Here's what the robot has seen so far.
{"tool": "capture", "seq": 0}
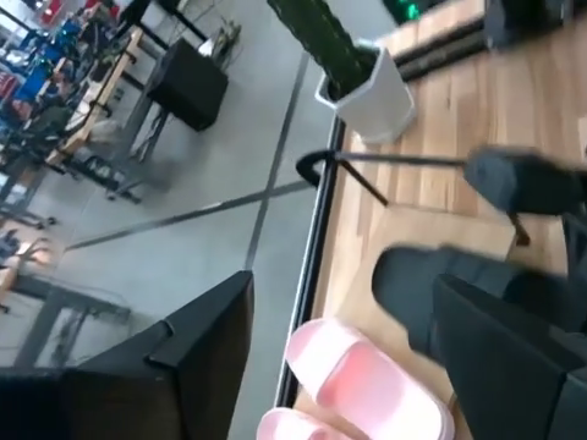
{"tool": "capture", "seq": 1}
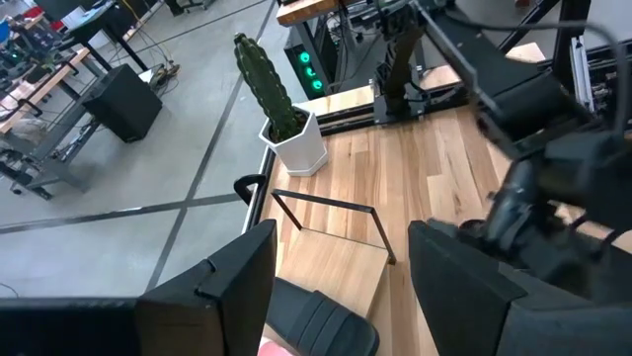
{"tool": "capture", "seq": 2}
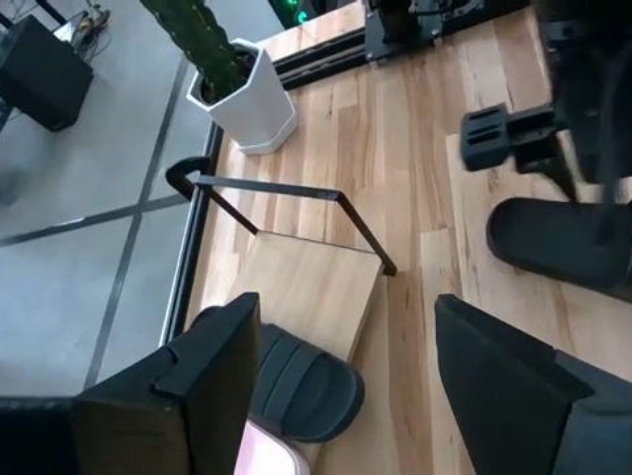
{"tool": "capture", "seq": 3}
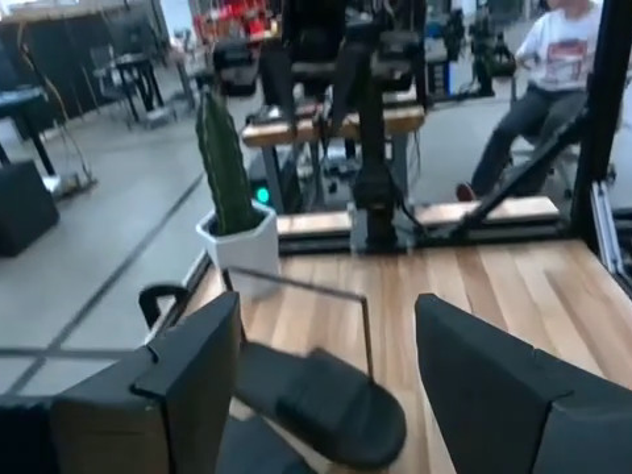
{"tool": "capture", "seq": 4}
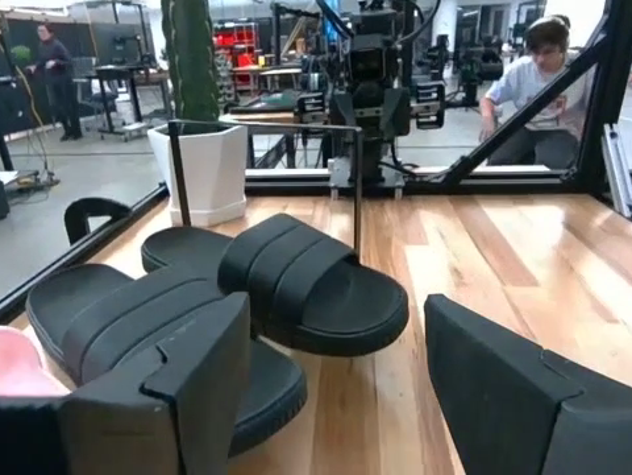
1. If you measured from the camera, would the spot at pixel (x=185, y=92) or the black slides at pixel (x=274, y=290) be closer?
the black slides at pixel (x=274, y=290)
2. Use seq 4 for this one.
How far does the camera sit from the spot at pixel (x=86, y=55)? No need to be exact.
5.0 metres
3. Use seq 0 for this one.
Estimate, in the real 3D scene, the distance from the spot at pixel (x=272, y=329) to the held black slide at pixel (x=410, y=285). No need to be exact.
1.8 metres
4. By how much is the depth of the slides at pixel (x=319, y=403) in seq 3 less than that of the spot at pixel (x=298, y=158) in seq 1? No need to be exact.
0.3 metres
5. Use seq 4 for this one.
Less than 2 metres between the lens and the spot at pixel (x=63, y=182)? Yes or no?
no
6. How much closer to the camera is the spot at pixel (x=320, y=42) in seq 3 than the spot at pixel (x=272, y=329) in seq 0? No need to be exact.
1.6 metres
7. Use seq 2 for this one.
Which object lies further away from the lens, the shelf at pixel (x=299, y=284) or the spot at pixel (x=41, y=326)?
the spot at pixel (x=41, y=326)
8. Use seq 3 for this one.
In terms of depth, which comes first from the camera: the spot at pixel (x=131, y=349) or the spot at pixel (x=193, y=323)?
the spot at pixel (x=193, y=323)
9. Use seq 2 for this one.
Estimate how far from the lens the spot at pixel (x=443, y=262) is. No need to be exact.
0.5 metres
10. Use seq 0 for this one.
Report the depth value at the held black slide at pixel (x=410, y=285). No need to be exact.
0.3 metres
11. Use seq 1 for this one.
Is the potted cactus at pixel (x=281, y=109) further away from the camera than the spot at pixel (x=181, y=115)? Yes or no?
no
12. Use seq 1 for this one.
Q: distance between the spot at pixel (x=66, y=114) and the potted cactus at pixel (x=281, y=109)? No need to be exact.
3.4 metres
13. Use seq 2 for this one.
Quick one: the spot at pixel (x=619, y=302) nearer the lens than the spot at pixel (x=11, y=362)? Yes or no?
yes
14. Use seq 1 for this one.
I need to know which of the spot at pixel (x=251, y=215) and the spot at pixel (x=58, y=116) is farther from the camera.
the spot at pixel (x=58, y=116)
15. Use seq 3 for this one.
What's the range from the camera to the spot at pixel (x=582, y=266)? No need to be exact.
0.7 metres
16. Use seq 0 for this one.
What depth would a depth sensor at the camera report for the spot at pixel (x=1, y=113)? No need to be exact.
3.6 metres
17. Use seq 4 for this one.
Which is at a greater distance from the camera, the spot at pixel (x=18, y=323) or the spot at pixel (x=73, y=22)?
the spot at pixel (x=73, y=22)
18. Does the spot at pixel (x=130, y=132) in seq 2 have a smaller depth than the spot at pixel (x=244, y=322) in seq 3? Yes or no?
no
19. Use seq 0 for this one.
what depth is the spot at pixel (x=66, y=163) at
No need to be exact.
3.7 metres
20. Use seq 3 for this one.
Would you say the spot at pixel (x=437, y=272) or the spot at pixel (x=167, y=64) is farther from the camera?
the spot at pixel (x=167, y=64)
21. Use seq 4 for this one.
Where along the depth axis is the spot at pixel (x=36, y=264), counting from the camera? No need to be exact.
2.5 metres
